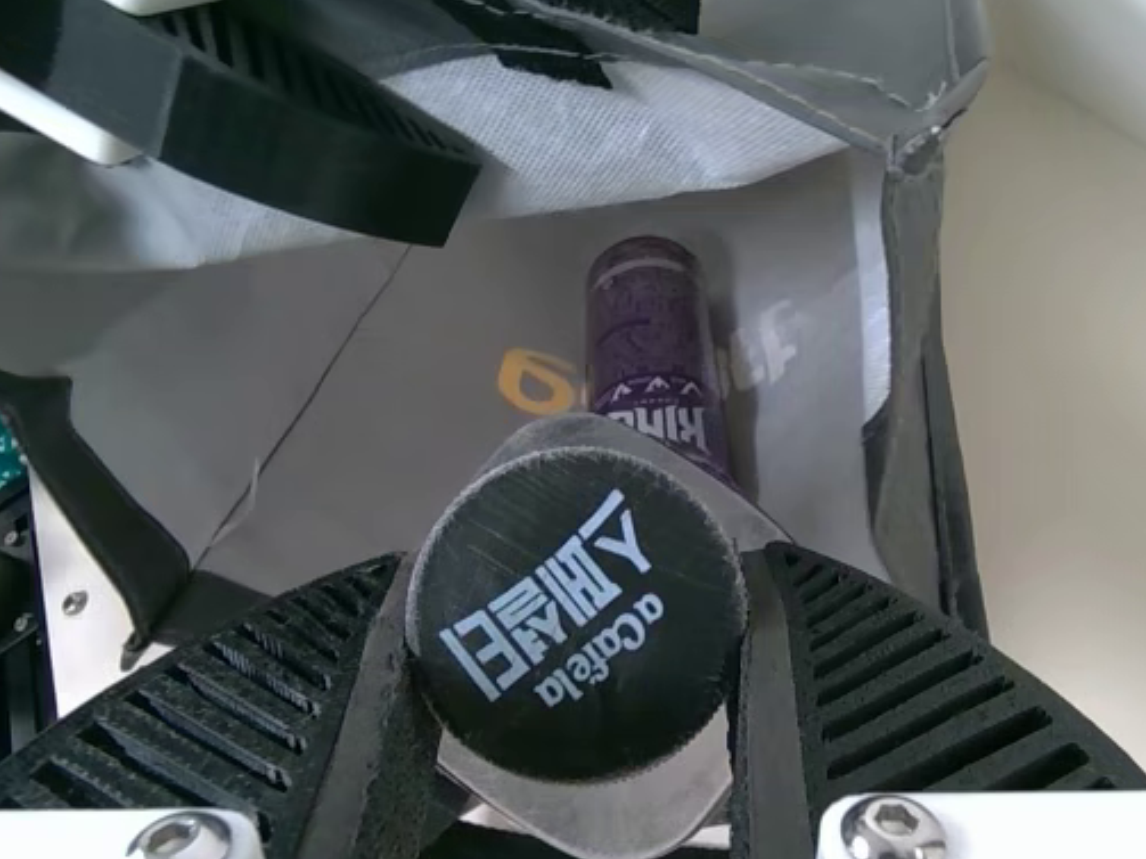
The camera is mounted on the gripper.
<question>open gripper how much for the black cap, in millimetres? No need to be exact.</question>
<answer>37 millimeters.</answer>
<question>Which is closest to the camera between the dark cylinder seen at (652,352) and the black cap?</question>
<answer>The black cap.</answer>
